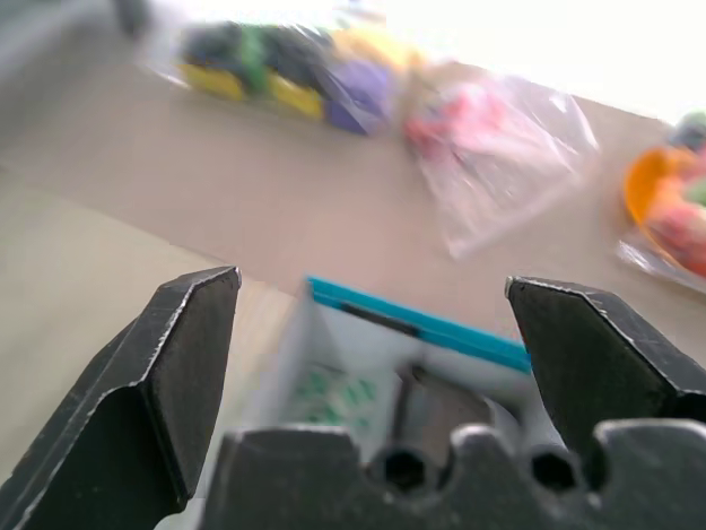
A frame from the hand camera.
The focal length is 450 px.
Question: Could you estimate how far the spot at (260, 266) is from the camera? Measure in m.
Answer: Roughly 0.343 metres.

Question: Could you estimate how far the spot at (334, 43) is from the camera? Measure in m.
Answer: Roughly 0.410 metres.

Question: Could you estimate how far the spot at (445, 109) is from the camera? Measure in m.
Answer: Roughly 0.401 metres.

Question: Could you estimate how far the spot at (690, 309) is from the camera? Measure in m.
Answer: Roughly 0.350 metres.

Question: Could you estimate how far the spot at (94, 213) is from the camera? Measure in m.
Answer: Roughly 0.365 metres.

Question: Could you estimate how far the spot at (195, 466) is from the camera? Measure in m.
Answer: Roughly 0.069 metres.

